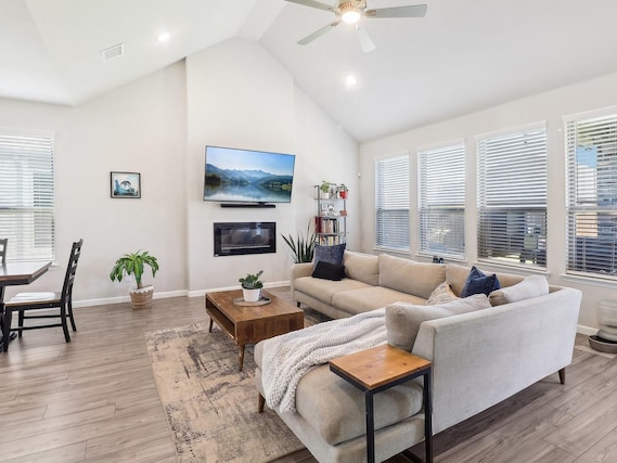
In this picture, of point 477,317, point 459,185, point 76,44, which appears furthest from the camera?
point 459,185

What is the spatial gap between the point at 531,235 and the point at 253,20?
508cm

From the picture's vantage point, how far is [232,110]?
606 centimetres

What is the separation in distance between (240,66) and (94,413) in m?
5.41

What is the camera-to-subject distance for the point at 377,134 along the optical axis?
22.2ft

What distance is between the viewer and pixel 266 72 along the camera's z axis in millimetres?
6299

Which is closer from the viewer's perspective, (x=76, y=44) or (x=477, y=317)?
(x=477, y=317)

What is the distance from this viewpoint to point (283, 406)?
1913 mm

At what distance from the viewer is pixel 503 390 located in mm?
2212

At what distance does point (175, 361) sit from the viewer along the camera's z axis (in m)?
3.34

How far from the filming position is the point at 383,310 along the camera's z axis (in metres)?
2.74

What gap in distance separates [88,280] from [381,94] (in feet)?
17.3

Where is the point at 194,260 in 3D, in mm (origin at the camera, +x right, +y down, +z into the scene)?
(-1844, 477, 5842)

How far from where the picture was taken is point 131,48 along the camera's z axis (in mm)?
4260

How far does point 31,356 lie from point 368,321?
3.31m

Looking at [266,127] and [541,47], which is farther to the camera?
[266,127]

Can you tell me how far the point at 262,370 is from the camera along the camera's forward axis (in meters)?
2.23

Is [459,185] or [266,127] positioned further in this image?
[266,127]

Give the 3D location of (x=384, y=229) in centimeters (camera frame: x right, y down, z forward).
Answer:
(150, -4, 689)

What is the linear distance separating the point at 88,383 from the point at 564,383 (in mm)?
3865

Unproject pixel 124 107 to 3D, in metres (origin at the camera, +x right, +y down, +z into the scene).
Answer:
(-2.79, -1.88, 5.49)

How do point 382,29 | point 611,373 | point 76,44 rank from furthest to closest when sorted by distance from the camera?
point 382,29, point 76,44, point 611,373

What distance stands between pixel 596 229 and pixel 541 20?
7.39ft
